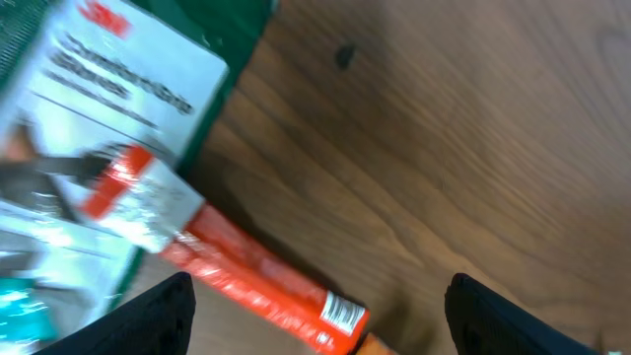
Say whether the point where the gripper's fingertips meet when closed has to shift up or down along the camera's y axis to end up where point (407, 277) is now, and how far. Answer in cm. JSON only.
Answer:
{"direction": "down", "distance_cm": 3.0}

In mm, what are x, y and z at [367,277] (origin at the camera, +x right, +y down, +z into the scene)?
(29, 60, 192)

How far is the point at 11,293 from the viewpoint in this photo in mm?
114

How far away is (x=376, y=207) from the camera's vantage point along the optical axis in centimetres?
19.2

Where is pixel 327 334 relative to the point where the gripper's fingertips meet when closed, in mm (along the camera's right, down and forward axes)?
(6, 51, 76)

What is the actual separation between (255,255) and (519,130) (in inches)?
8.56

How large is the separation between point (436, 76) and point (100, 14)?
181mm

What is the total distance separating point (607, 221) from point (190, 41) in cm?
38.7

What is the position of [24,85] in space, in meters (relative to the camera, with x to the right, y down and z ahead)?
(-0.104, -0.033, 0.112)

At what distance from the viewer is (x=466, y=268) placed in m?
0.227

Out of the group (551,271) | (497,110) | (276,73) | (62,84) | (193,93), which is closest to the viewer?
(62,84)

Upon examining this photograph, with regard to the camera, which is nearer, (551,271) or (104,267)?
(104,267)

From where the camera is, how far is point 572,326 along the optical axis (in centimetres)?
28.9

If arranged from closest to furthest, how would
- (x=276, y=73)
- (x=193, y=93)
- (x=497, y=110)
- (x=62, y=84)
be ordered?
1. (x=62, y=84)
2. (x=193, y=93)
3. (x=276, y=73)
4. (x=497, y=110)

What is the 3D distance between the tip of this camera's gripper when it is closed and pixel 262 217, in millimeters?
74

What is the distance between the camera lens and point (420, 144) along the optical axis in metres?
0.203

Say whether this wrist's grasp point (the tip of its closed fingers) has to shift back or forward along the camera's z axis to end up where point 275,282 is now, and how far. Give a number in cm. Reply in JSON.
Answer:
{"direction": "forward", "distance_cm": 5.9}

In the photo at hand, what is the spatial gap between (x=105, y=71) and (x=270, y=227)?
98mm

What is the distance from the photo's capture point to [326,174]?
17.7cm

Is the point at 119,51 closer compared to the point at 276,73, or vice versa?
the point at 119,51

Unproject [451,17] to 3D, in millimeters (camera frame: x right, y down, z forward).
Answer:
(87, -105, 209)

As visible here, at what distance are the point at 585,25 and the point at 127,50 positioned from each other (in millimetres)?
348

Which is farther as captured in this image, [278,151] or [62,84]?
[278,151]

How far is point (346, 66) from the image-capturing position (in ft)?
0.585

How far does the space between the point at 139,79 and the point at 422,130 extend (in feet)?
0.518

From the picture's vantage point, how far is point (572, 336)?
0.289 metres

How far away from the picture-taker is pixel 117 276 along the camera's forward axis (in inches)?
5.22
